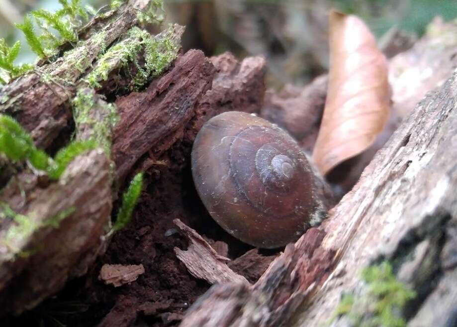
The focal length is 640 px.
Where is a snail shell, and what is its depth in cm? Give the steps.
Location: (254, 180)
Edges: (208, 121), (299, 236)
Size in the image = √((299 − 208)² + (236 − 121)²) = 147 px
Actual size ≈ 2.7 cm
Distance from the camera = focal length × actual size ÷ size in the image = 640 × 2.7 ÷ 147 = 11.8 cm
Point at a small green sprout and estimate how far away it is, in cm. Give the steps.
Location: (128, 203)
Edges: (110, 234), (141, 172)
Size in the image = √((141 − 110)² + (234 − 172)²) = 69 px
Actual size ≈ 1.0 cm
Distance from the camera = focal length × actual size ÷ size in the image = 640 × 1.0 ÷ 69 = 9.3 cm
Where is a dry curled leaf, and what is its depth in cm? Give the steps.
Location: (351, 93)
Edges: (341, 162), (359, 18)
Size in the image = √((359 − 341)² + (162 − 18)²) = 145 px
Actual size ≈ 3.3 cm
Distance from the camera = focal length × actual size ÷ size in the image = 640 × 3.3 ÷ 145 = 14.6 cm
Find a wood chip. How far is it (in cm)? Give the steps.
Location: (205, 259)
Edges: (173, 221), (247, 283)
Size in the image = √((247 − 173)² + (283 − 221)²) = 97 px
Actual size ≈ 1.7 cm
Distance from the camera = focal length × actual size ÷ size in the image = 640 × 1.7 ÷ 97 = 11.2 cm
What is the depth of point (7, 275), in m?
0.084
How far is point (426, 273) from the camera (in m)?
0.089
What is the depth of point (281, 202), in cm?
11.6
